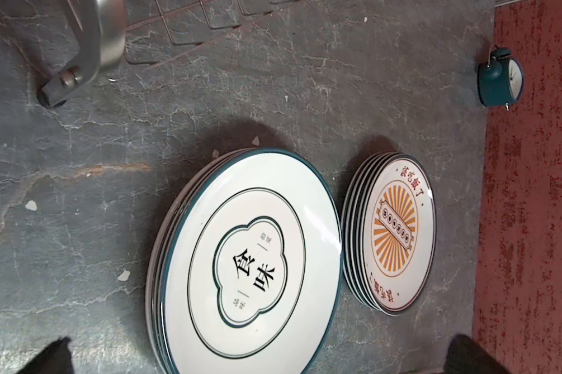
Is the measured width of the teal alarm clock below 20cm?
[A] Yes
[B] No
[A]
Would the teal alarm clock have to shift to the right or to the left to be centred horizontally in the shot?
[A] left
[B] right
[A]
